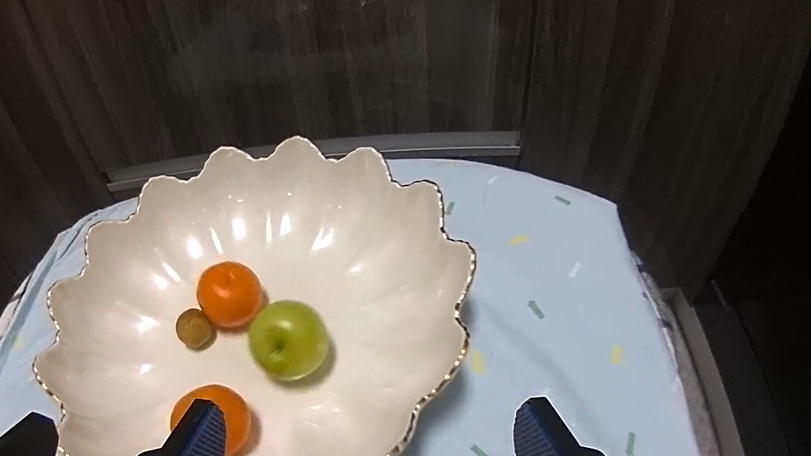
Teleop here, how wide is the green apple-like fruit so I can set the jaws?
46 mm
Report the depth value at the green apple-like fruit.
257 mm
